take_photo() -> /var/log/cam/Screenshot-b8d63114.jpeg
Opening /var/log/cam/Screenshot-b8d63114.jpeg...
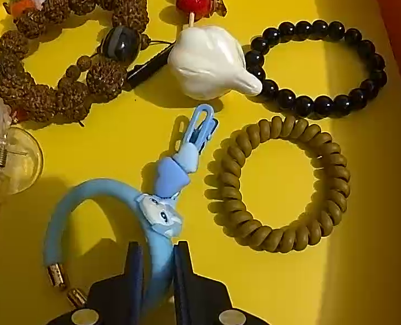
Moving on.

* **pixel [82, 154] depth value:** 0.162 m.
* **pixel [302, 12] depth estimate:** 0.182 m.
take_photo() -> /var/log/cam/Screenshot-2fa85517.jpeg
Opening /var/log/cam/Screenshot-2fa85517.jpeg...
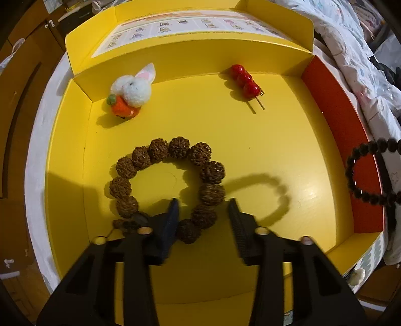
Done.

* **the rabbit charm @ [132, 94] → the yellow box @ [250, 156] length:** 0.127 m.
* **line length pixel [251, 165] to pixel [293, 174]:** 0.047 m.
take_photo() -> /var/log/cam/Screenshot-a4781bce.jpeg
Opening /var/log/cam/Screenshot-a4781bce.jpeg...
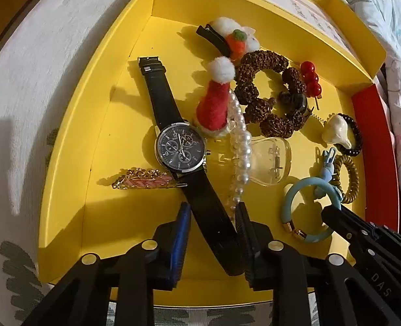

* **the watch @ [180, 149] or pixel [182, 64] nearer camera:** The watch @ [180, 149].
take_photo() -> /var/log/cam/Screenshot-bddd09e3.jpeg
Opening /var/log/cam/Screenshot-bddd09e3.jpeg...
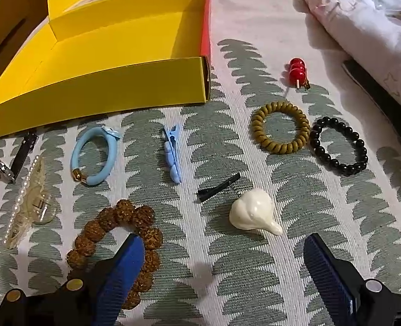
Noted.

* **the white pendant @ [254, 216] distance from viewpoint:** 0.165 m.
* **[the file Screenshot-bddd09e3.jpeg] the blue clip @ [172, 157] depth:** 0.208 m.
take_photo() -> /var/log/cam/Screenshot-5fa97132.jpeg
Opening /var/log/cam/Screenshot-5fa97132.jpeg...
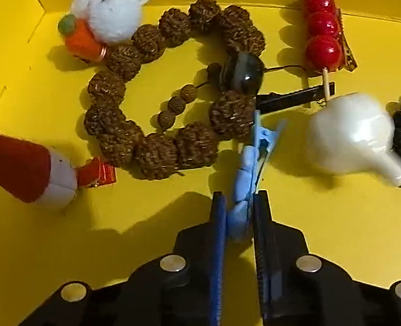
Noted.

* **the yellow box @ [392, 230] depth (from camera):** 0.118 m.
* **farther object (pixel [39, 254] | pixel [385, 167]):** Pixel [39, 254].
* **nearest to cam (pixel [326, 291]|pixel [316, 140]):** Pixel [326, 291].
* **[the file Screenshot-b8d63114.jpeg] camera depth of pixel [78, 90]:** 0.158 m.
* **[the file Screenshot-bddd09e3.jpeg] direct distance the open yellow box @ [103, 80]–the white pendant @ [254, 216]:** 0.182 m.
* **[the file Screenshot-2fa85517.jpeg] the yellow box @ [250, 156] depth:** 0.141 m.
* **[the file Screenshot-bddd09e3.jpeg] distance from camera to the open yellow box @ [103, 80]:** 0.207 m.
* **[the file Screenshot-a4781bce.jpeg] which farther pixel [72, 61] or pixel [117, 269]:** Pixel [72, 61].
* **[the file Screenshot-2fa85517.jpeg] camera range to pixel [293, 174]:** 0.136 m.
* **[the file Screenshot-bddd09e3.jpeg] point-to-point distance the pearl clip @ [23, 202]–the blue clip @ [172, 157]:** 0.166 m.
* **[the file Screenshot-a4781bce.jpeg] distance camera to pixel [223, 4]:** 0.161 m.
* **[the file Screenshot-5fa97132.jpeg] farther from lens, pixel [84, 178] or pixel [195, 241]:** Pixel [84, 178].
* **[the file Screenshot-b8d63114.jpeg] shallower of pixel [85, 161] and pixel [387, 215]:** Pixel [387, 215].
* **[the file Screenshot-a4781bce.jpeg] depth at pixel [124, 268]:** 0.065 m.
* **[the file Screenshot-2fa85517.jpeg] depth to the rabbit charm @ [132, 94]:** 0.125 m.
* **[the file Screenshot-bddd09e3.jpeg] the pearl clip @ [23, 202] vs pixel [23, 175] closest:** The pearl clip @ [23, 202].
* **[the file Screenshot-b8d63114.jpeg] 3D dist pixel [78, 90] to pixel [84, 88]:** 0.003 m.
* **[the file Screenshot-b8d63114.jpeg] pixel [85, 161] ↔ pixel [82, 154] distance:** 0.004 m.
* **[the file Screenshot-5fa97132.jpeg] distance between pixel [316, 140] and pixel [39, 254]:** 0.141 m.
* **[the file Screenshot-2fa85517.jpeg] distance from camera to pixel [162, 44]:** 0.123 m.
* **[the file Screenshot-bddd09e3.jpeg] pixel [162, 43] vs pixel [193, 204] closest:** Pixel [193, 204].
